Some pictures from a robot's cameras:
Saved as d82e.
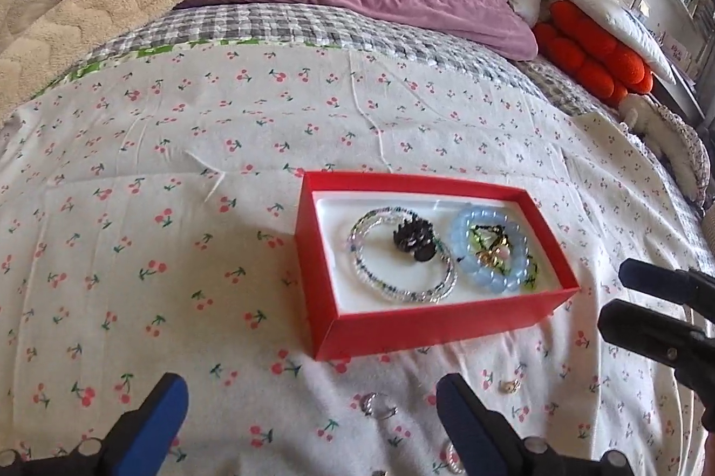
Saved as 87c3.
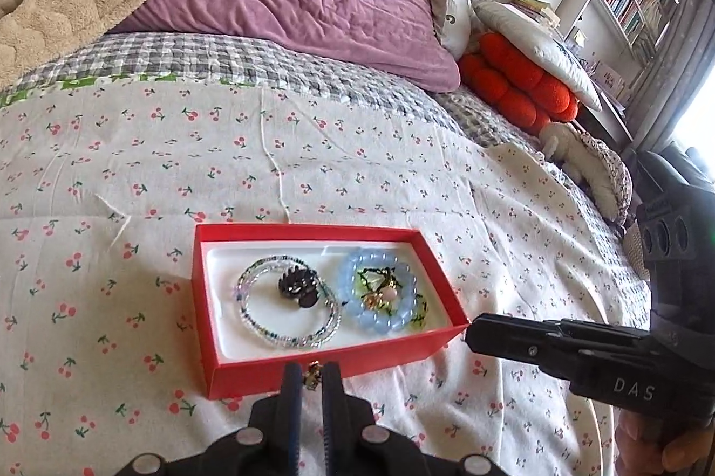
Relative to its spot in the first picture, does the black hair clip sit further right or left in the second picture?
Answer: left
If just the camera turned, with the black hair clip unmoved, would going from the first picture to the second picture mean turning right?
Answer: yes
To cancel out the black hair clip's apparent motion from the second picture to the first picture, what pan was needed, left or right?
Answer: right
